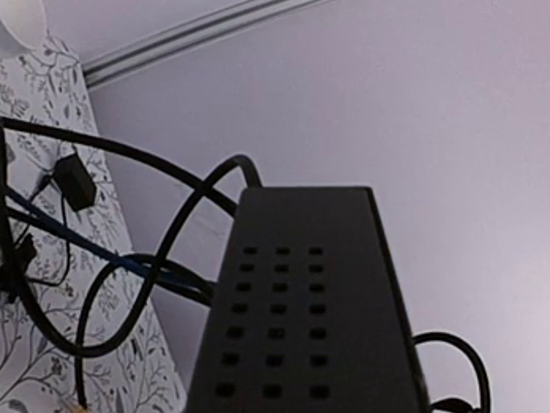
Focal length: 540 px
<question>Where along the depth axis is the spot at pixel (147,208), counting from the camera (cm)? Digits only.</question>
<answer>75.8</answer>
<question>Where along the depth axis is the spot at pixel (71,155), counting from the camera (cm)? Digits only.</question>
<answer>53.5</answer>
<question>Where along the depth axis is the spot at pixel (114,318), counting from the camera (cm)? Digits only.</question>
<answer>55.5</answer>
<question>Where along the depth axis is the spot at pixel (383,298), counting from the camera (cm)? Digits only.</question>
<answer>8.5</answer>
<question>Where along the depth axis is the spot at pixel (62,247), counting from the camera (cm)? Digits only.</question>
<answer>48.6</answer>
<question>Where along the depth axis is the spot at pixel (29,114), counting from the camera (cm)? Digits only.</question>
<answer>50.1</answer>
